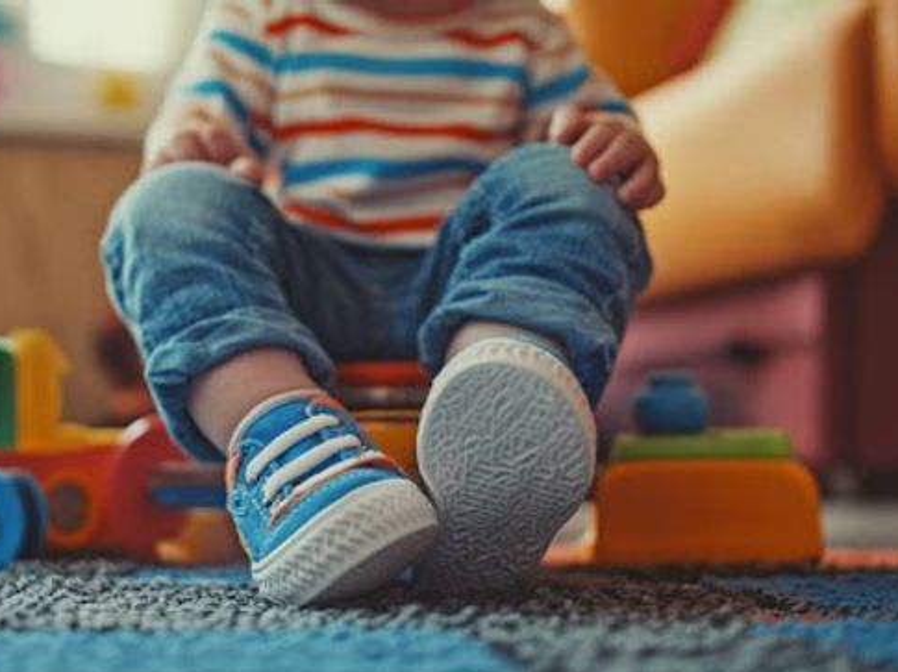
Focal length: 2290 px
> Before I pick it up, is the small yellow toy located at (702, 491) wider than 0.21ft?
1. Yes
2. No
1
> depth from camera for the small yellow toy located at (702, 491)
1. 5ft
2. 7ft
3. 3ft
1
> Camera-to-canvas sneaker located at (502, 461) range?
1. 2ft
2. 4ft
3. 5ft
2
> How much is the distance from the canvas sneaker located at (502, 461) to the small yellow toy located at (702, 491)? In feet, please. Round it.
1ft
